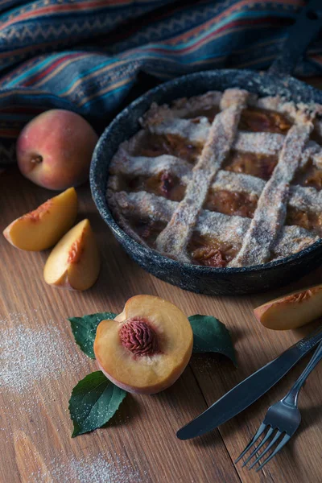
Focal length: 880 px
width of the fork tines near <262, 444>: 0.8 in
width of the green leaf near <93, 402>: 1.4 in
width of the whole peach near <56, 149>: 2.7 in
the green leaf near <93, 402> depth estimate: 25.5 in
